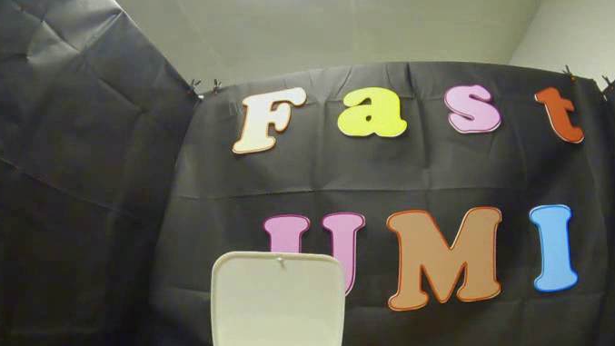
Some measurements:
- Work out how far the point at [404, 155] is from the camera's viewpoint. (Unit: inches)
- approx. 34.3 in
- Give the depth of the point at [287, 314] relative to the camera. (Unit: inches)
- approx. 14.2 in
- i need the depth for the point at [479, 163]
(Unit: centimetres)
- approx. 78.0 cm
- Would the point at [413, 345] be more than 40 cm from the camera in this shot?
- yes
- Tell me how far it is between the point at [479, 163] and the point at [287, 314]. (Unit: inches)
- approx. 29.6 in
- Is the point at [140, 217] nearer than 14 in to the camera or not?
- no
